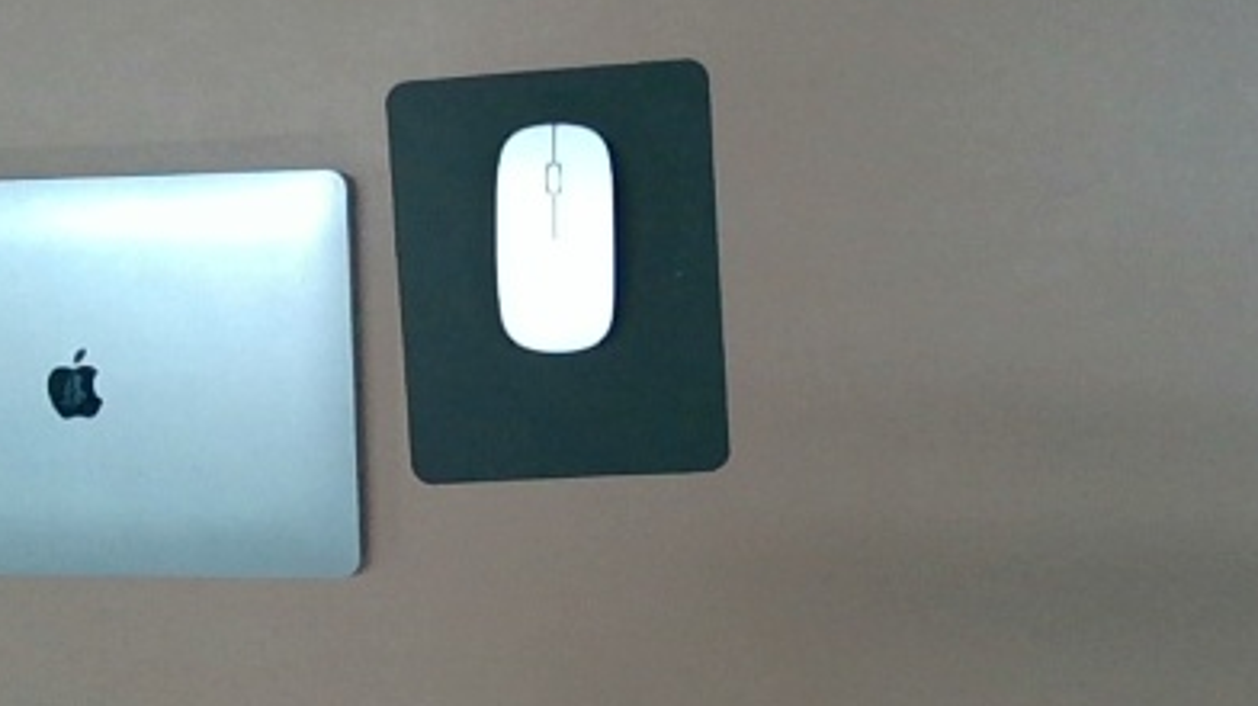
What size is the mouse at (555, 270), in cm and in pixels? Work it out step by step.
Real span: about 11.4 cm
Edges: (555, 123), (555, 351)
Span in the image = 351 - 123 = 228 px
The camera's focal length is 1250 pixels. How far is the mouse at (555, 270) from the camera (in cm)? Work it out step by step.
Depth = focal length * real span / span in the image = 1250 * 11.4 / 228 = 62.5 cm
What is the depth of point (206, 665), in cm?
67.0
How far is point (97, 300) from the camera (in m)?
0.654
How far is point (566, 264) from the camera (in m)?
0.622
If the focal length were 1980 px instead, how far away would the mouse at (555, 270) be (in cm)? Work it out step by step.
Depth = focal length * real span / span in the image = 1980 * 11.4 / 228 = 99.0 cm
